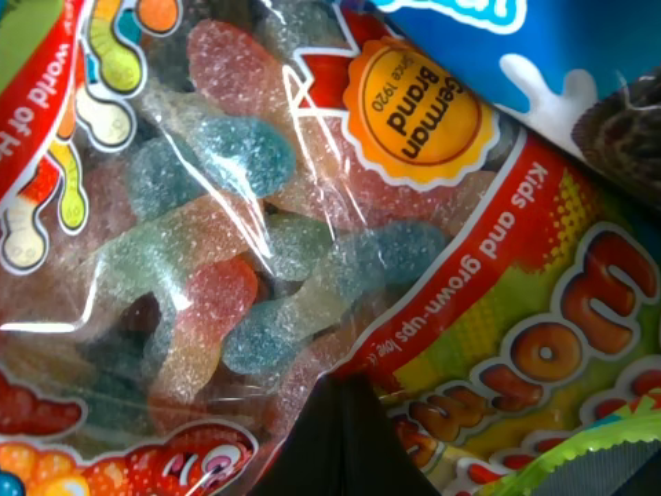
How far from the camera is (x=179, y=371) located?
0.086 m

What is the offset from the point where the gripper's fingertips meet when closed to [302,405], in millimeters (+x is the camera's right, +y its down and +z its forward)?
(-7, -3, -6)

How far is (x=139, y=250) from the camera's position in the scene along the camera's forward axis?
0.085m

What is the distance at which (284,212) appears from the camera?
0.283 ft

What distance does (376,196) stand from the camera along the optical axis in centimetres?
8.5

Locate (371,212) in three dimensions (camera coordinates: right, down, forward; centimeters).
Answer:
(0.8, -0.7, 8.6)

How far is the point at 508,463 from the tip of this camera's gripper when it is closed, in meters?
0.039

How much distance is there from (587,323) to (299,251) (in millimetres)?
57

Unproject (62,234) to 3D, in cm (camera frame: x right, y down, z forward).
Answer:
(-5.2, -0.3, 8.6)

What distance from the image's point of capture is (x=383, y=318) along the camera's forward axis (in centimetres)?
8.6

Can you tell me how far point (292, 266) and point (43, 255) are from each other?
0.048 meters

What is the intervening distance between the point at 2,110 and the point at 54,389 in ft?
0.177

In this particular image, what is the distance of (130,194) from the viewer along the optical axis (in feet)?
0.283

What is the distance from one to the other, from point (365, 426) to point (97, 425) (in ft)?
0.172

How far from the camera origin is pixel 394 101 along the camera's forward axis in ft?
0.274

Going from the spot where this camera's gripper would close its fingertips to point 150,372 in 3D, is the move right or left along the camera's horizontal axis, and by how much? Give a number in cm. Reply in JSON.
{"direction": "left", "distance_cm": 3.6}

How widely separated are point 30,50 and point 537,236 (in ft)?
0.340

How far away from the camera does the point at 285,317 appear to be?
3.41 inches

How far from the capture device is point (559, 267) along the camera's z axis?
0.276 ft

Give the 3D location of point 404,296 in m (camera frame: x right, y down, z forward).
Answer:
(0.014, 0.009, 0.085)
